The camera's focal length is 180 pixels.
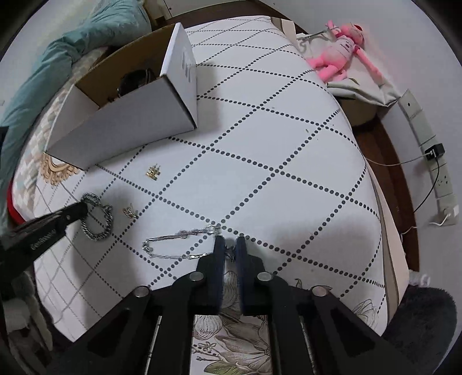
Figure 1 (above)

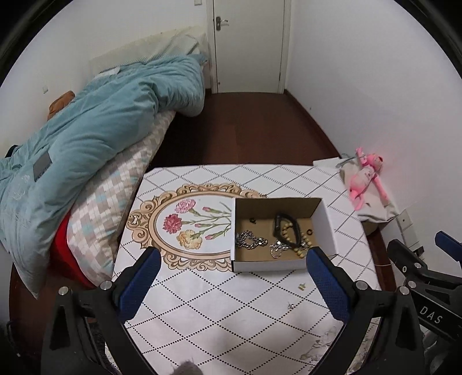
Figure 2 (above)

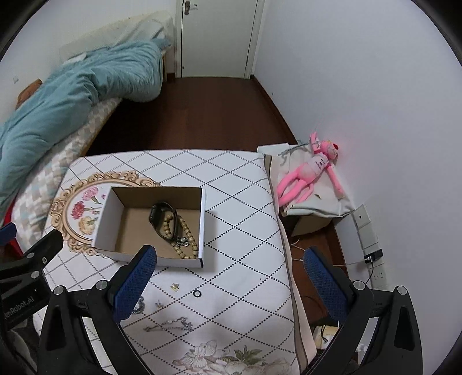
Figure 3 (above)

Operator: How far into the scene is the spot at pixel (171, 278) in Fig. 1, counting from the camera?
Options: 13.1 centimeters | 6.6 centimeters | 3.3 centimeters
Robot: 13.1 centimeters
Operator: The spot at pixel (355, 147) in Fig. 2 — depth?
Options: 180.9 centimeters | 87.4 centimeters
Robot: 87.4 centimeters
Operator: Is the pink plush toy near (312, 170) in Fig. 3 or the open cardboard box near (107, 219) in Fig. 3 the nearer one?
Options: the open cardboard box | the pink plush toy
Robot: the open cardboard box
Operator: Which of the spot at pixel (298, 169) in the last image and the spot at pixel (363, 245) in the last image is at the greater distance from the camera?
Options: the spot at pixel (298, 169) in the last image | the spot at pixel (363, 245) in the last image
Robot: the spot at pixel (298, 169) in the last image
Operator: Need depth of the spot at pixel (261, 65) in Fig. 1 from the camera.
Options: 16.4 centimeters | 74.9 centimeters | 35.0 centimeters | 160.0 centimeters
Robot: 16.4 centimeters
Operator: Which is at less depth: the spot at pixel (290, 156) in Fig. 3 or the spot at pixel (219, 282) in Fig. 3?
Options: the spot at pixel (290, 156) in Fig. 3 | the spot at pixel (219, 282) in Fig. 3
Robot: the spot at pixel (219, 282) in Fig. 3
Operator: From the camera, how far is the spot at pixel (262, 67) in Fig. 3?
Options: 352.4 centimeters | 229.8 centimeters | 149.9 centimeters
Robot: 149.9 centimeters
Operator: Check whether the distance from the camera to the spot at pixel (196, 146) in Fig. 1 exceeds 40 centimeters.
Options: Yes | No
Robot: No
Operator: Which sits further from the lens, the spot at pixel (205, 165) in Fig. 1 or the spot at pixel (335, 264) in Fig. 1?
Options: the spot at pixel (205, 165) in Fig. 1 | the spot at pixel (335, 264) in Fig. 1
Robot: the spot at pixel (205, 165) in Fig. 1
